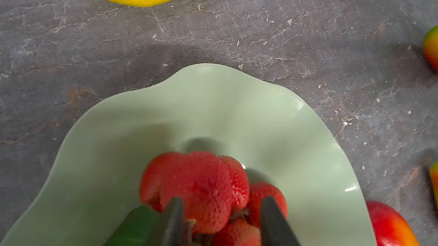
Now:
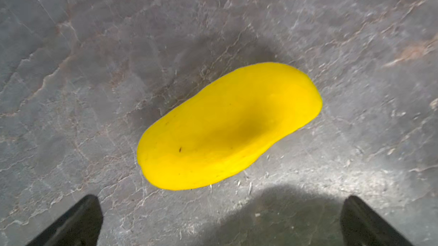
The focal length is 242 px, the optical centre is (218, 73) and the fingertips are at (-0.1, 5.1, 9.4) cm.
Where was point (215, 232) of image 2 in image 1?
[123, 71]
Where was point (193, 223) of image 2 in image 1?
[104, 59]
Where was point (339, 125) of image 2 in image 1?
[234, 17]
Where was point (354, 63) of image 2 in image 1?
out of view
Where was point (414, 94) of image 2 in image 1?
[279, 12]
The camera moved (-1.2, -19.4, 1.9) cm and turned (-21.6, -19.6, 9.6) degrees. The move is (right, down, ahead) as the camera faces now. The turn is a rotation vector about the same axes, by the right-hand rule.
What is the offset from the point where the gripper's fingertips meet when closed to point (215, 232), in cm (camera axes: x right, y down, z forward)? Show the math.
In image 1: (123, 71)
Lens distortion: small
Corrected for the turn = (123, 71) rotated by (21.6, 19.6, -9.6) degrees = (201, -12)
Parallax in y = -12 - 232 = -244 px
Pixels from centre = -12 - 73 = -85 px
Depth = (focal length × move down - pixels from centre × move ahead) / parallax = (242 × (-19.4) - (-85) × 1.9) / (-244) = (-4694.8 - (-161.5)) / (-244) = -4533.3 / (-244) = 18.6 cm
Right of the camera ≈ -0.3 cm
Down from the camera ≈ 11.4 cm
From the fingertips = (right, down, depth) - fingertips = (-0.3, 11.4, 18.6) - (-0.1, 5.1, 9.4) = (-0.2, 6.3, 9.2) cm
Would closing now pinch that exact spot? no
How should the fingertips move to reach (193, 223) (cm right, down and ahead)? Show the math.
In image 1: (104, 59)
Lens distortion: small
Corrected for the turn = (104, 59) rotated by (21.6, 19.6, -9.6) degrees = (181, -20)
Parallax in y = -20 - 223 = -243 px
Pixels from centre = -20 - 73 = -93 px
Depth = (focal length × move down - pixels from centre × move ahead) / parallax = (242 × (-19.4) - (-93) × 1.9) / (-243) = (-4694.8 - (-176.7)) / (-243) = -4518.1 / (-243) = 18.6 cm
Right of the camera ≈ -1.9 cm
Down from the camera ≈ 10.8 cm
From the fingertips = (right, down, depth) - fingertips = (-1.9, 10.8, 18.6) - (-0.1, 5.1, 9.4) = (-1.8, 5.7, 9.2) cm
Would closing now pinch that exact spot? no
